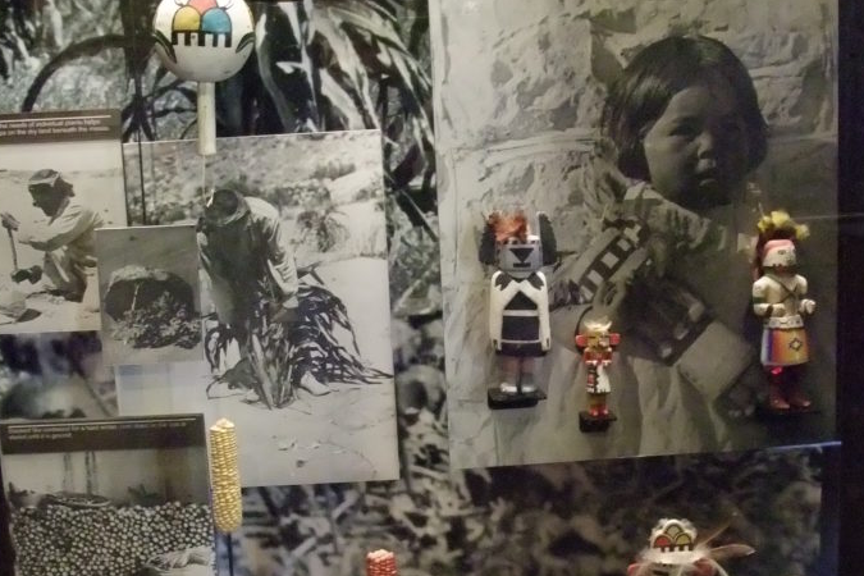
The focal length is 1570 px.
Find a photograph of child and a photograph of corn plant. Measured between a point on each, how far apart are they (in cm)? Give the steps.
Photograph of child: pixel (639, 195), depth ~ 261.0 cm
Photograph of corn plant: pixel (282, 301), depth ~ 262.2 cm
Gap across the image ~ 62.0 cm
Depth gap = 262.2 - 261.0 = 1.2 cm
Distance = sqrt(gap across the image**2 + depth gap**2) = sqrt(62.0**2 + 1.2**2) = 62.0 cm
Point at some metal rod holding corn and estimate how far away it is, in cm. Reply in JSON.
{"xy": [228, 526], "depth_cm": 248.0}
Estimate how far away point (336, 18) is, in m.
2.568
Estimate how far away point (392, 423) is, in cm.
265.3
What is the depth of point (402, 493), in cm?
268.2
